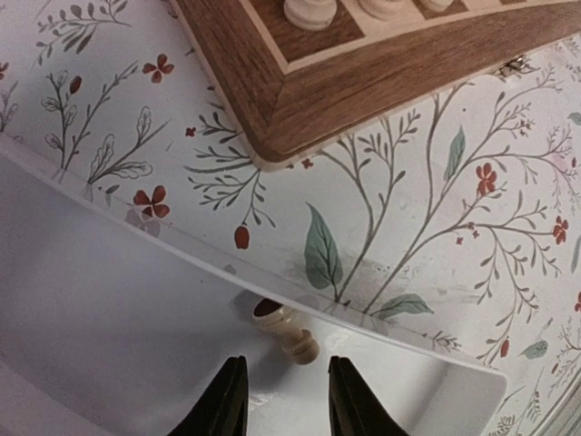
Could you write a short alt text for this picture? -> A gripper reaches toward a small game piece in a white container, beside a wooden board on a floral-patterned surface.
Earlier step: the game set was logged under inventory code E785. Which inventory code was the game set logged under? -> E785
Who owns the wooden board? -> Can't tell from the photo.
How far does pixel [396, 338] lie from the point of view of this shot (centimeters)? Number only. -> 11.2
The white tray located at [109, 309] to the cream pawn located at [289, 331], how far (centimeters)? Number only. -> 6.9
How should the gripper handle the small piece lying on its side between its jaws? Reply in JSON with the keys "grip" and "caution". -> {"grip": "close the jaws gently around its narrower middle", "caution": "avoid hitting the wall of the container and keep the piece from rolling"}
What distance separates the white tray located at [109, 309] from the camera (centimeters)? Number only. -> 10.1
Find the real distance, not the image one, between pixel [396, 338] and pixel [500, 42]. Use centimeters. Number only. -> 13.9
